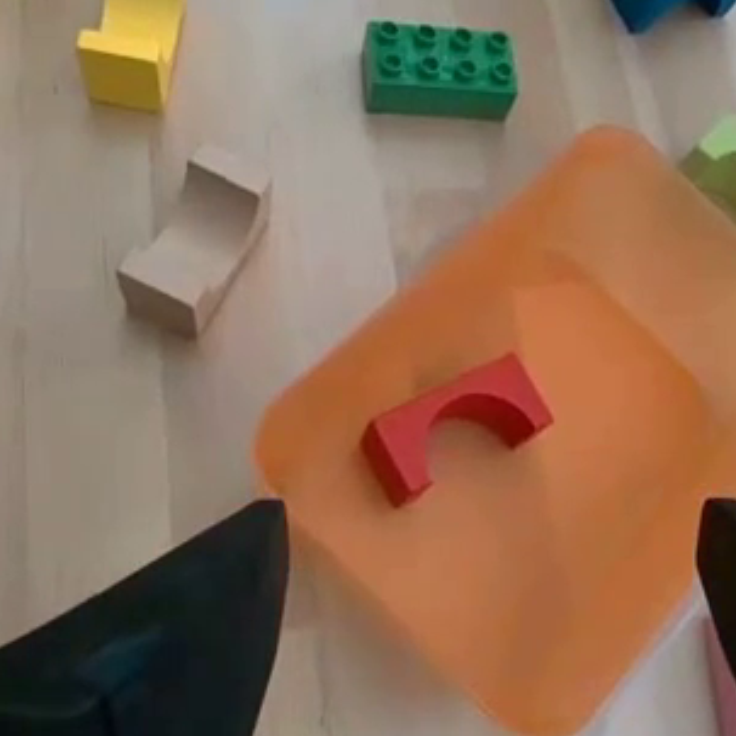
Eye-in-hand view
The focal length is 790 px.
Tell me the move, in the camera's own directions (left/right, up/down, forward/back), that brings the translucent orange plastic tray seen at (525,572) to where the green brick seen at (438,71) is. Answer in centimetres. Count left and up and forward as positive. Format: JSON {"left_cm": 3.2, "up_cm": 20.3, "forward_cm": 3.4}
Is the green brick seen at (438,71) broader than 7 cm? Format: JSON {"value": false}
